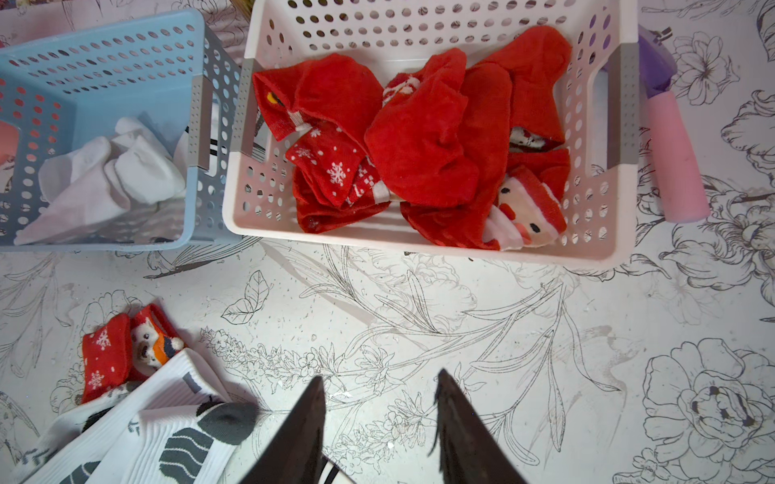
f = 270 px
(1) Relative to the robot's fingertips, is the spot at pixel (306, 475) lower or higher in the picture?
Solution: In the picture, the spot at pixel (306, 475) appears lower than the robot's fingertips.
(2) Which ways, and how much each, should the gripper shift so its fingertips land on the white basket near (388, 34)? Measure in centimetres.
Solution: The move that takes the tool tip to the white basket near (388, 34), in its own frame, is 0.6 cm to the right, 13.5 cm up and 26.0 cm forward.
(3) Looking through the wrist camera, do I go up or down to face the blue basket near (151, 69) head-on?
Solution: To face the blue basket near (151, 69) head-on, the arm should shift in its camera frame up.
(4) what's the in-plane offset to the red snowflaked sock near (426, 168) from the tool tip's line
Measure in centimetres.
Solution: To center the red snowflaked sock near (426, 168) on the tool axis, the gripper moves 3.2 cm to the right and 4.0 cm up.
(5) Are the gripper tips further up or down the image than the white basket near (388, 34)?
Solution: In the image, the gripper tips appear further down.
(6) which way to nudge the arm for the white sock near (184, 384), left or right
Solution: With the gripper as reference, the white sock near (184, 384) sits to the left.
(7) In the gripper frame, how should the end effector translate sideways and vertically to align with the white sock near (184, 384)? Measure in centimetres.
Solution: The alignment correction needed for the white sock near (184, 384) in the gripper frame is 20.8 cm to the left and 17.0 cm down.
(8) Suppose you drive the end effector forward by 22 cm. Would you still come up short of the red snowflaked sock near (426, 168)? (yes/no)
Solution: No.
